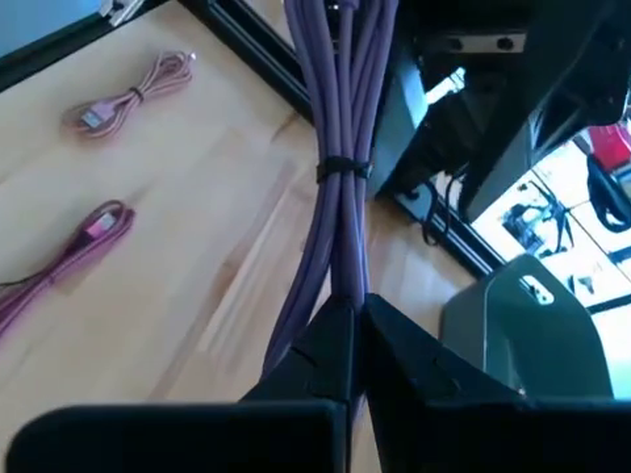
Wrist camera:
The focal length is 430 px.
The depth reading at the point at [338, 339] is 7.8 centimeters.
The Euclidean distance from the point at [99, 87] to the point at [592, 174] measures 318.1 centimeters.
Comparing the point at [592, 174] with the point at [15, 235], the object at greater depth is the point at [592, 174].
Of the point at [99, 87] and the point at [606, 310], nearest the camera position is the point at [99, 87].
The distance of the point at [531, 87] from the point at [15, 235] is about 31.3 centimeters.
